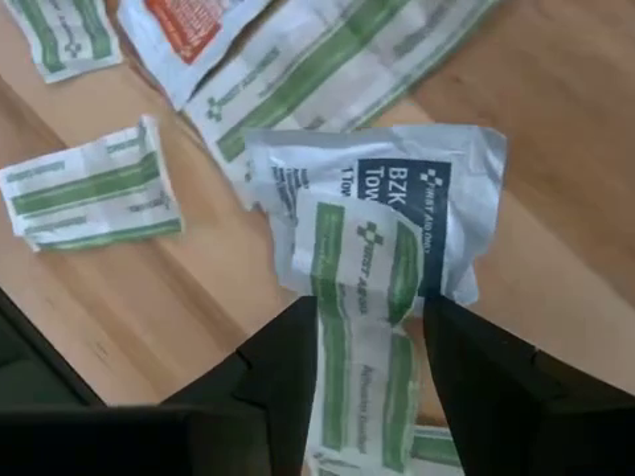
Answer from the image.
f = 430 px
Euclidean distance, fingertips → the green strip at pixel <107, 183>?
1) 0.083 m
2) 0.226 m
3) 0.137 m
1
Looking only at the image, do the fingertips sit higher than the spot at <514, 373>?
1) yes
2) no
1
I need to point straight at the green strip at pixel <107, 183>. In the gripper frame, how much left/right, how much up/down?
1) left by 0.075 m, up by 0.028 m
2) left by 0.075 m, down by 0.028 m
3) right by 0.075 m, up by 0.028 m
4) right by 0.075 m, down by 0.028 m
1
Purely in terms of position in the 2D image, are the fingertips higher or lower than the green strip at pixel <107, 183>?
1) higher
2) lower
2
